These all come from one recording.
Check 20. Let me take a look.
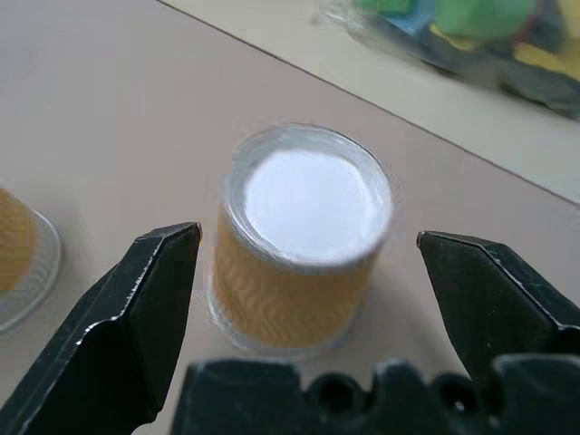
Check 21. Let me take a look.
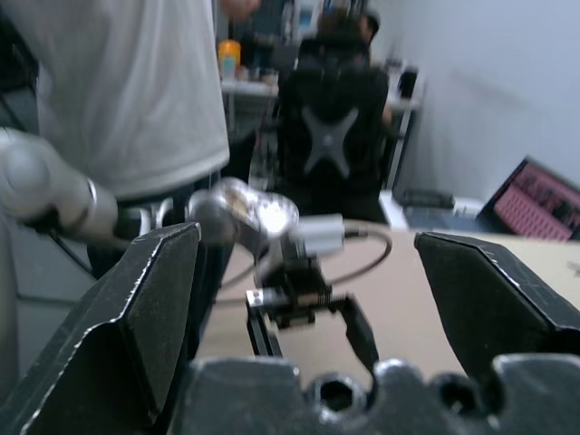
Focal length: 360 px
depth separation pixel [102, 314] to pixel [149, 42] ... 499 mm
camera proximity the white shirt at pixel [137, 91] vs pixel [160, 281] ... pixel [160, 281]
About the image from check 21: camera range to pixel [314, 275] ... 301 mm
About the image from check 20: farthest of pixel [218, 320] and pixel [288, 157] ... pixel [218, 320]
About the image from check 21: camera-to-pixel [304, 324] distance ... 317 mm
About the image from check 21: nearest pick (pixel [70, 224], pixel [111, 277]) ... pixel [111, 277]
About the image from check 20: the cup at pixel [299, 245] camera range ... 95 mm
